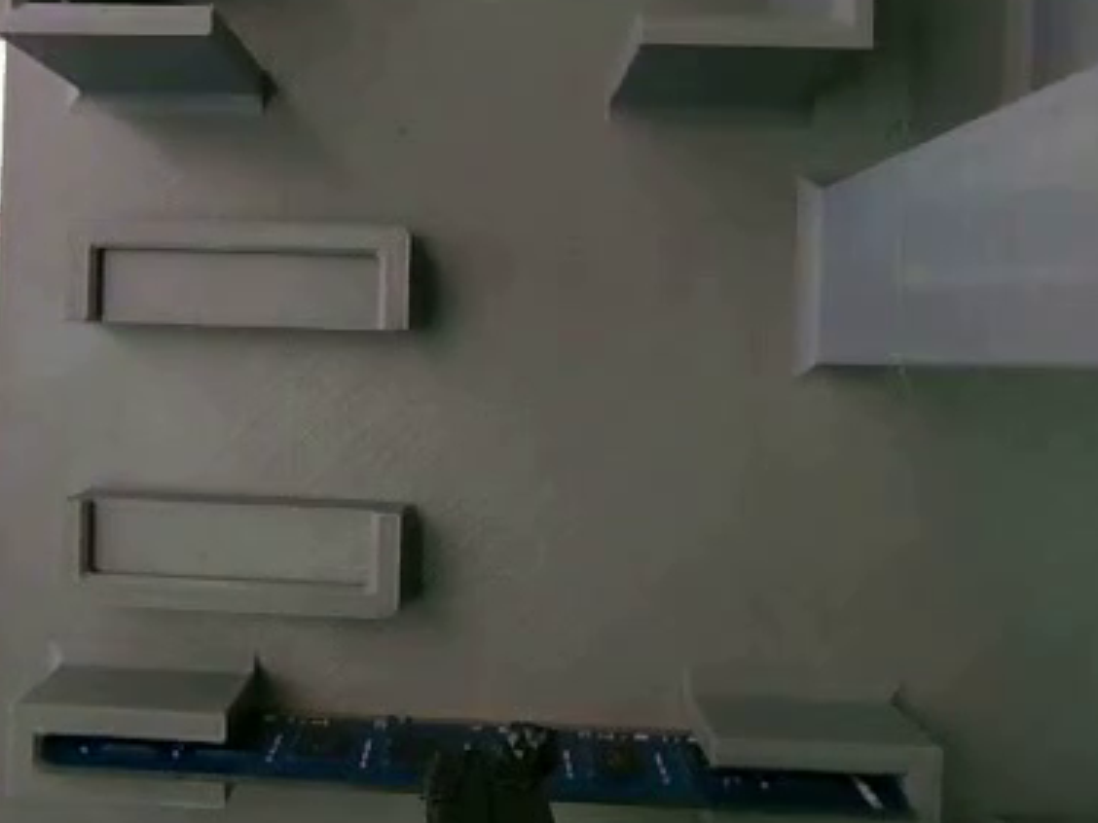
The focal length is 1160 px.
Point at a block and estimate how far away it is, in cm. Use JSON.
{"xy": [264, 555], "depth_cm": 19.4}
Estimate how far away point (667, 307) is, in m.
0.200
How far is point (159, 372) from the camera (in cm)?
20.5
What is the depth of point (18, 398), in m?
0.207
